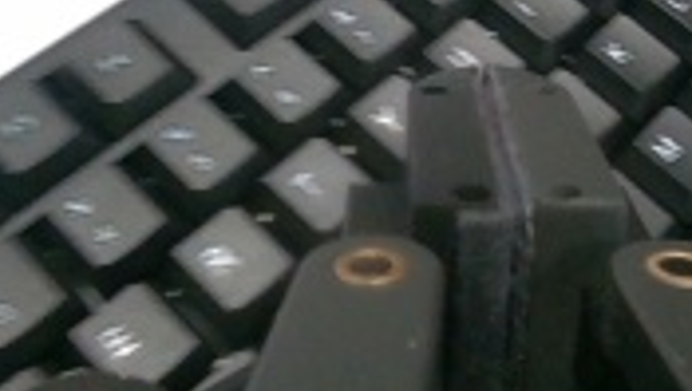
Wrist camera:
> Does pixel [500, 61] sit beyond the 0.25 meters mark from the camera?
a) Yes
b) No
b
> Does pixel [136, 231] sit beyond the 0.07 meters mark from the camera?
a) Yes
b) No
a
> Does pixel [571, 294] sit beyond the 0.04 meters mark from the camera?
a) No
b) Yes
b
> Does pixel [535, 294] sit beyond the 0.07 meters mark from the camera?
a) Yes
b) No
a
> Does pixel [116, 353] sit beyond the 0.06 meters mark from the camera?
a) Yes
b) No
a
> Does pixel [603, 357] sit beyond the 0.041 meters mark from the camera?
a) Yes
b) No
a
